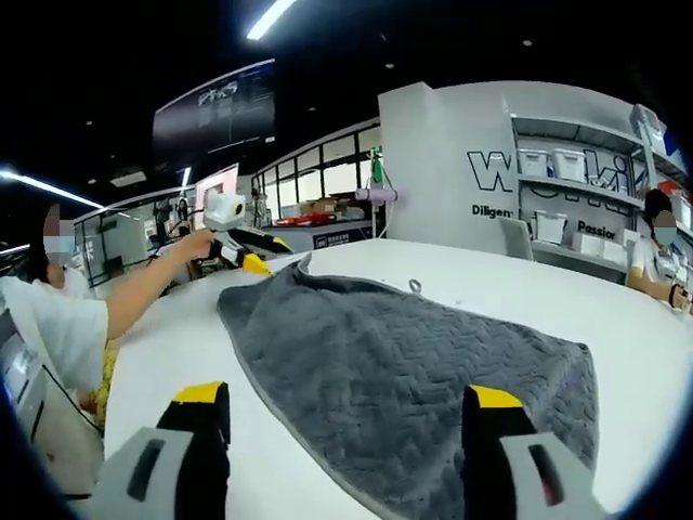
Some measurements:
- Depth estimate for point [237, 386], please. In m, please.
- 0.230 m
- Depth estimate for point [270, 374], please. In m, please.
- 0.245 m
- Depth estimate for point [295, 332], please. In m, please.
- 0.334 m
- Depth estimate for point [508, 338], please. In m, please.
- 0.265 m
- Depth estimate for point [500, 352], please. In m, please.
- 0.239 m
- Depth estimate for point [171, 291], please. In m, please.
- 0.578 m
